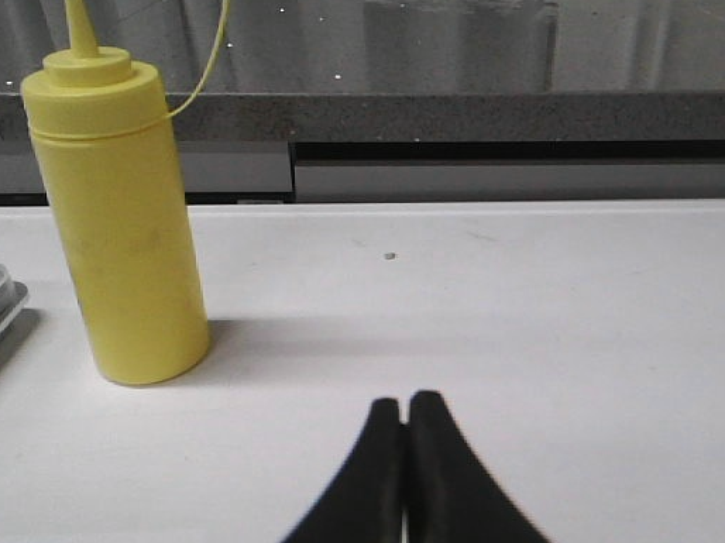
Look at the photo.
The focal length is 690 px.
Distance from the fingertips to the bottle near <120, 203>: twenty-six centimetres.
